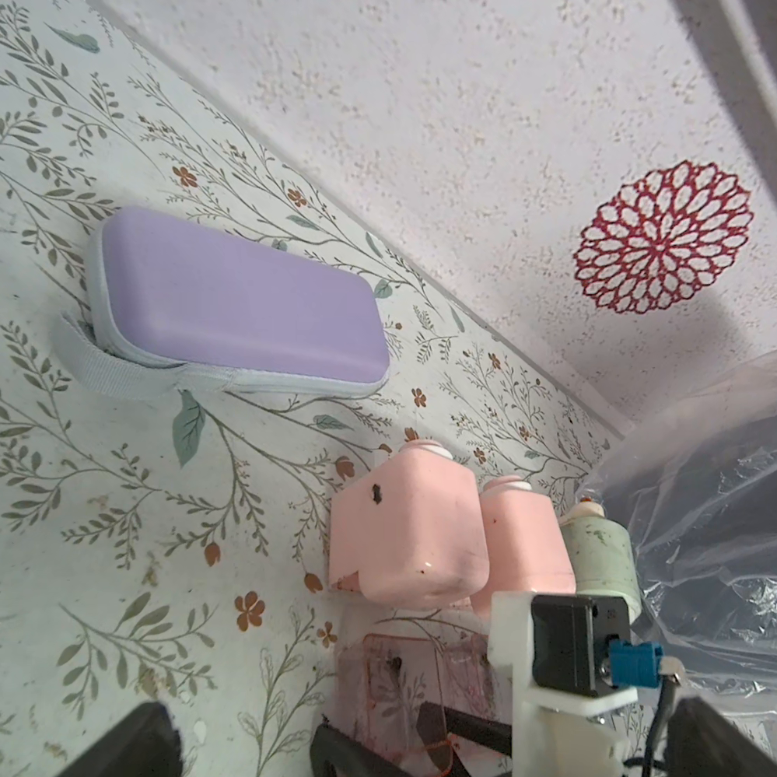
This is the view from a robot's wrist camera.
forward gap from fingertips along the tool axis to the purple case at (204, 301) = 0.180 m
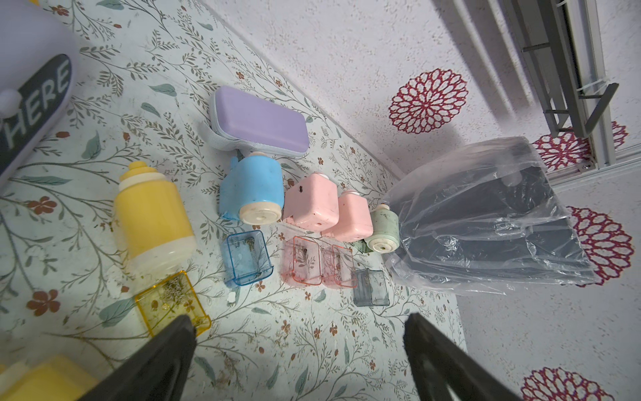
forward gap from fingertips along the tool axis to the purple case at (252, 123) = 0.260 m
